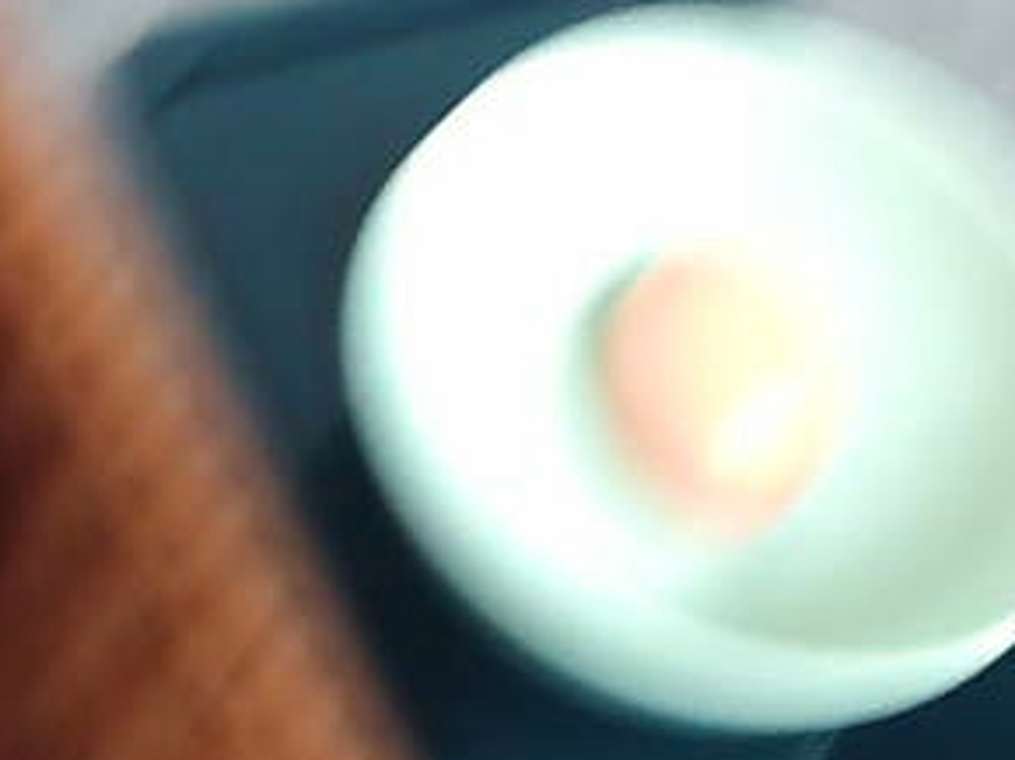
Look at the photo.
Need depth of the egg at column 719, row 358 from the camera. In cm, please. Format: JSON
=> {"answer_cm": 33.9}
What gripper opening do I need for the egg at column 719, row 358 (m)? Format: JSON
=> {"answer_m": 0.056}
